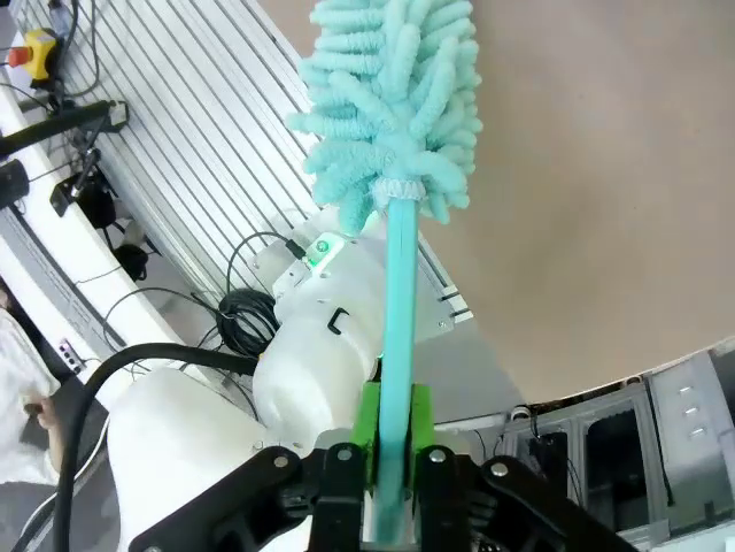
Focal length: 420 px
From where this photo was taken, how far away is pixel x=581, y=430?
53 in
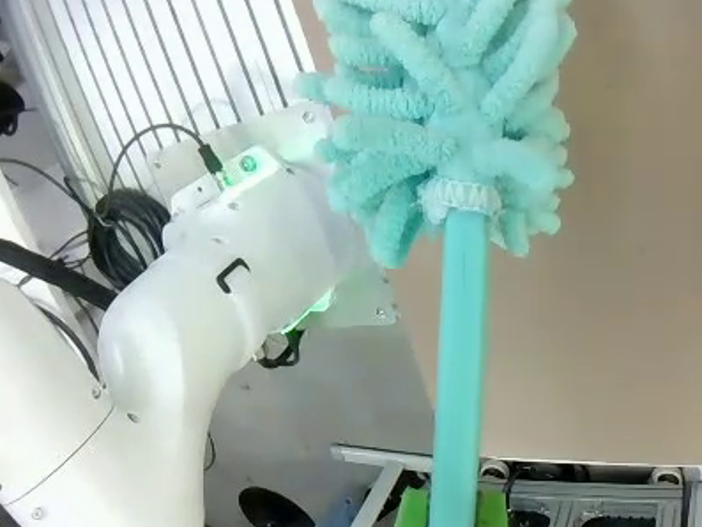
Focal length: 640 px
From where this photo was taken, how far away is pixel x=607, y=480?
61 in
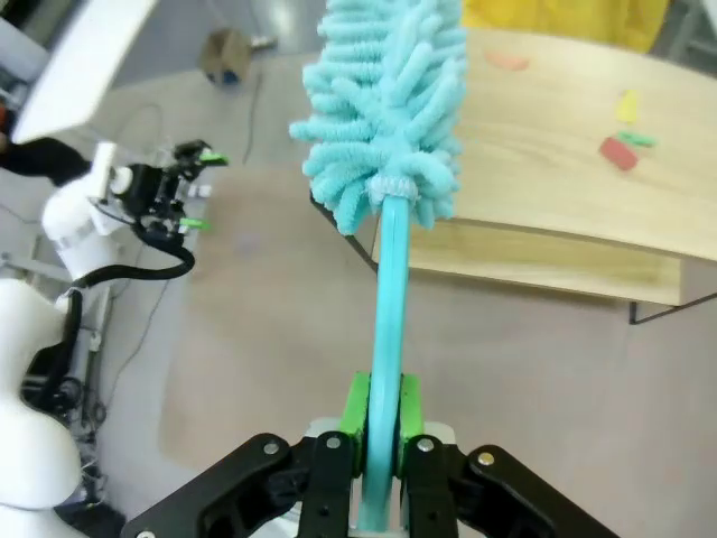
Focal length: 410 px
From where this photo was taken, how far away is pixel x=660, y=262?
16 in
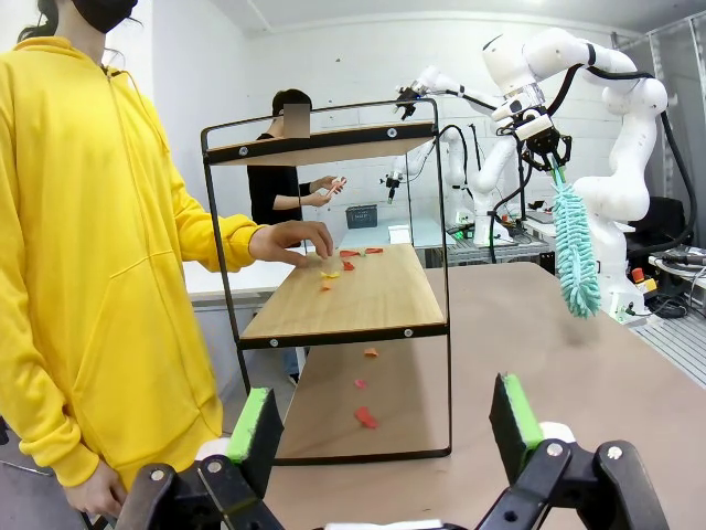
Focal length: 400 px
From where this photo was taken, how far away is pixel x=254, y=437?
5 in
